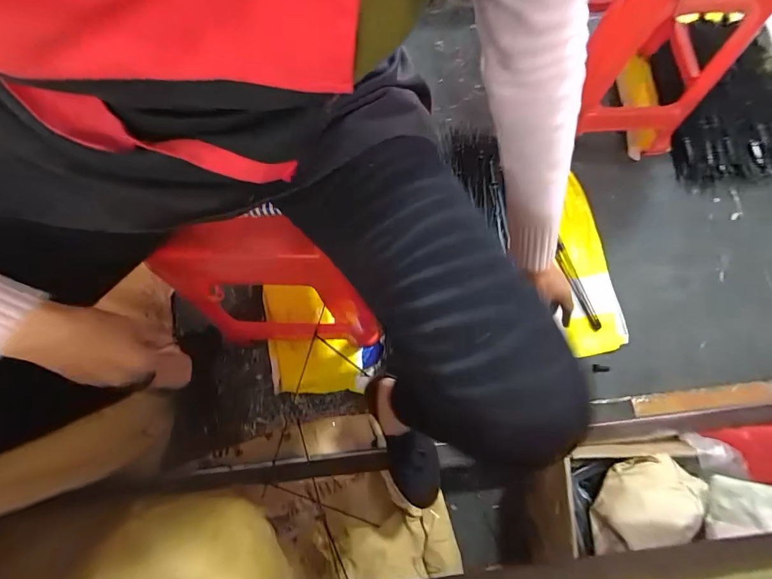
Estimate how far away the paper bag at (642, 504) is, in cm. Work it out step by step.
Edge pixels: (590, 507), (706, 507)
True size ≈ 18.7 cm
Size in the image = 706 − 590 = 116 px
Focal length ≈ 380 px
Depth = focal length × true size ÷ size in the image = 380 × 18.7 ÷ 116 = 61.3 cm
